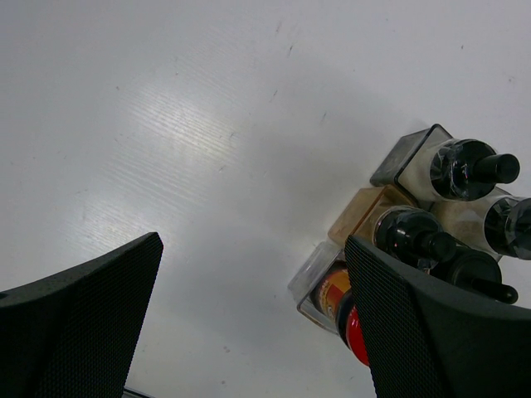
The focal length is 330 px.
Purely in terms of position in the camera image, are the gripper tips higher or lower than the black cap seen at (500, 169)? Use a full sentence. In the camera image, the gripper tips appear lower than the black cap seen at (500, 169).
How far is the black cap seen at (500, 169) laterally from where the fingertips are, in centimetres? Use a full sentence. Lining my fingers up with the black cap seen at (500, 169) takes a sideways move of 19.6 centimetres right.
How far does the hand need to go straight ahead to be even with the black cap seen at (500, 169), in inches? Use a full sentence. Along where the gripper points, the separation between its tips and the black cap seen at (500, 169) is 4.2 inches.
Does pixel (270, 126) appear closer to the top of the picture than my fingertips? Yes.
